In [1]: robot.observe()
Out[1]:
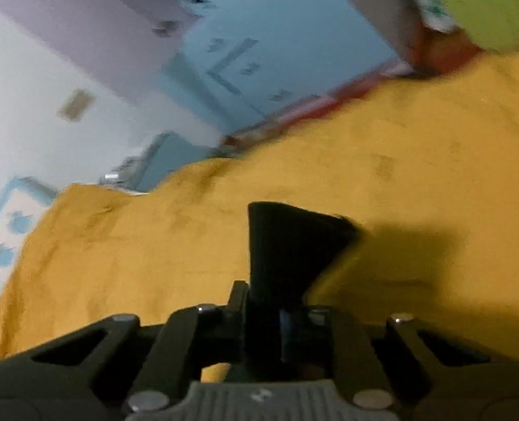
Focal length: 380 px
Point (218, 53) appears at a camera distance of 1.40 metres.
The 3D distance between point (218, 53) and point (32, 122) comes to 0.91 metres.
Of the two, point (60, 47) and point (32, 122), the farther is point (32, 122).
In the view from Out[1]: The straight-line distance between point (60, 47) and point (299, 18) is 0.88 metres.
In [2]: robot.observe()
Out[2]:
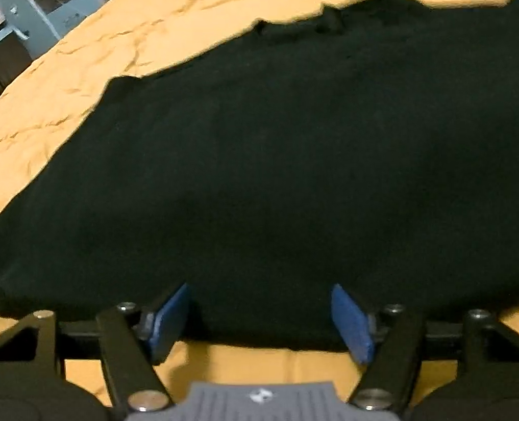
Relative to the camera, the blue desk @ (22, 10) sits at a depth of 1.00 metres.
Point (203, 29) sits 0.54 metres from the camera.
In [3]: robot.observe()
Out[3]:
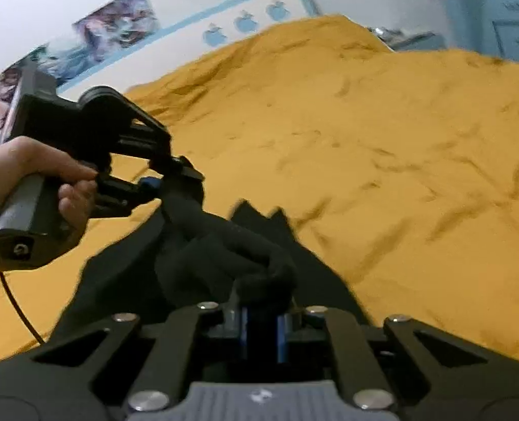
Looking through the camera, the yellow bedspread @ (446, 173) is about 0.35 metres away.
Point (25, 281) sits 0.63 metres from the camera.
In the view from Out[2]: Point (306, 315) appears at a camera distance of 0.13 metres.
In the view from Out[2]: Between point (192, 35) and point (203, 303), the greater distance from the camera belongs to point (192, 35).
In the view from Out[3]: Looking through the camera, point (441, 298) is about 0.21 metres away.
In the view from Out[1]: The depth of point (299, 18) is 1.12 metres.
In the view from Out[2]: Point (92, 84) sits 0.52 metres from the camera.
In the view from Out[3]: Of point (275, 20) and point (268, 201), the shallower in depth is point (268, 201).
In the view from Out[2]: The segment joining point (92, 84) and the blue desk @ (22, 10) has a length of 0.89 metres.
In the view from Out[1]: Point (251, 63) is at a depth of 1.38 metres.
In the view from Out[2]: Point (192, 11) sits 0.66 metres from the camera.
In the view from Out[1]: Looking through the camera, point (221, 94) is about 1.64 metres away.
